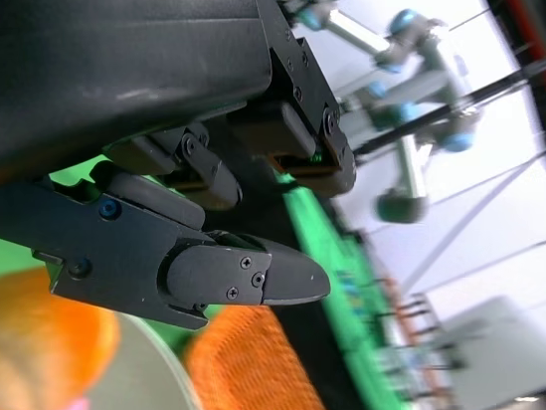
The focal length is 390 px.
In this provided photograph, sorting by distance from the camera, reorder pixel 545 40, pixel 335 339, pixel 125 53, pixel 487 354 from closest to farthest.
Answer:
1. pixel 125 53
2. pixel 335 339
3. pixel 487 354
4. pixel 545 40

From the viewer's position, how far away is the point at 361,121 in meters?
1.625

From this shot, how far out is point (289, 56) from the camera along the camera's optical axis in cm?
10.7

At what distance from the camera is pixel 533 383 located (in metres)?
1.080

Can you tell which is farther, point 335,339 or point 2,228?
point 335,339

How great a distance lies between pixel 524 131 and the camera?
5.920 ft

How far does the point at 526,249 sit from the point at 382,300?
2.968 feet

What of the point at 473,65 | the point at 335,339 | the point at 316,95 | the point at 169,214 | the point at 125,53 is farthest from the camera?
the point at 473,65

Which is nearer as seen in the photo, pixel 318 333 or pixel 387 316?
pixel 318 333

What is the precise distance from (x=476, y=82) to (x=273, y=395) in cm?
180.4

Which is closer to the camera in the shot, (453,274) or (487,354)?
(487,354)

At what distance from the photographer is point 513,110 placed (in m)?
1.773

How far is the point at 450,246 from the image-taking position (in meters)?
1.944

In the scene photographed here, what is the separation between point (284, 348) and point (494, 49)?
1.815 m

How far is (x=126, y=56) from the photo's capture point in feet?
0.199

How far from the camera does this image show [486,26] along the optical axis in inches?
66.79

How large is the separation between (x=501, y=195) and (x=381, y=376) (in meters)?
1.384

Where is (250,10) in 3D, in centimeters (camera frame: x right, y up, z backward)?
(-0.5, 4.0, -8.0)

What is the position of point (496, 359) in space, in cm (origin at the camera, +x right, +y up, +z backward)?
(71.7, -49.6, -123.5)

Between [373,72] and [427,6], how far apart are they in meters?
0.349

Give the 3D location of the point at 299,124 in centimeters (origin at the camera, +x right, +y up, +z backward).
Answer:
(0.8, 2.5, -12.1)

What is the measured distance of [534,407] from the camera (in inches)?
175.76

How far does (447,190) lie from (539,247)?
1.654 feet
